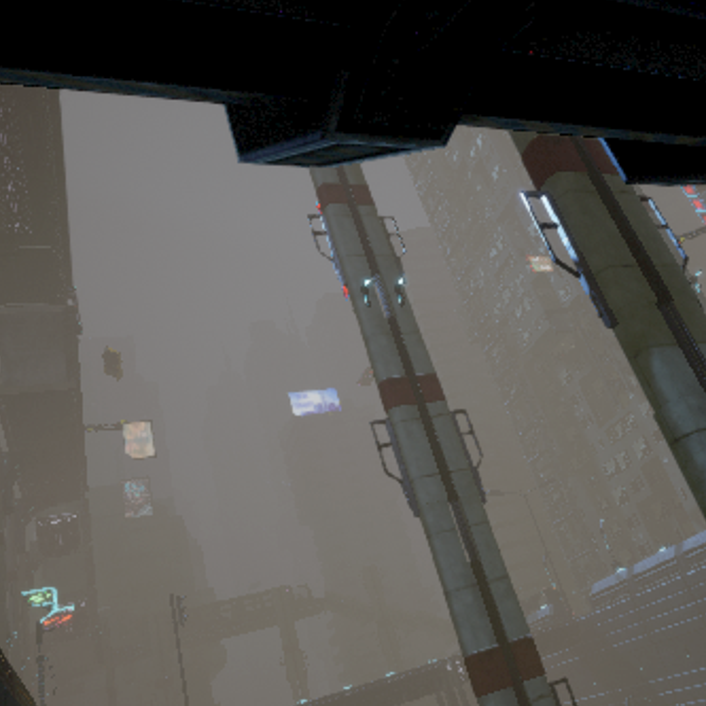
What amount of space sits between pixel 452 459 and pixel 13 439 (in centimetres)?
4881

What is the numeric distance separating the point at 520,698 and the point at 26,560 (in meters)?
69.6

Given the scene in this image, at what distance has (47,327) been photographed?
5134 cm

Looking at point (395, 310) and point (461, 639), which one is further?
point (395, 310)

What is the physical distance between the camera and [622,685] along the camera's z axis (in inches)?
2082

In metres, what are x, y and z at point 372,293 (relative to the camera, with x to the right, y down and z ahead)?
(0.81, -2.17, 24.94)

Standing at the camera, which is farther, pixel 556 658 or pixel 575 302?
pixel 575 302

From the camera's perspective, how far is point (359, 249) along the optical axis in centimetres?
2591

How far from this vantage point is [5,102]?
34.9 meters

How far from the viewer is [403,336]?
79.4 ft

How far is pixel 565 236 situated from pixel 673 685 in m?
47.5

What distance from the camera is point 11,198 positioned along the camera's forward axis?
40.1 metres

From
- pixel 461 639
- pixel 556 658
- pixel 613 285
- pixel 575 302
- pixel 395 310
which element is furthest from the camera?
pixel 575 302

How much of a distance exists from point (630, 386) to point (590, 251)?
188 feet

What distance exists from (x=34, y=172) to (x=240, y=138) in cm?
4288

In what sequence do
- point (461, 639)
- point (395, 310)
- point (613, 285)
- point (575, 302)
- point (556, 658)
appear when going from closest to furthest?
point (613, 285), point (461, 639), point (395, 310), point (556, 658), point (575, 302)

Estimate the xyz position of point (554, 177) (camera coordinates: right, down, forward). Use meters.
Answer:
(4.32, -3.73, 14.13)

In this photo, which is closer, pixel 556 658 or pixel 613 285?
pixel 613 285

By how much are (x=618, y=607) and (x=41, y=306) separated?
163 ft

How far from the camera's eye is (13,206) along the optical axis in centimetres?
4058

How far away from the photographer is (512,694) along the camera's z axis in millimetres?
18355

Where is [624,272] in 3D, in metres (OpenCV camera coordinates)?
(5.36, -1.58, 12.92)

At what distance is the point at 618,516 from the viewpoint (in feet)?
234
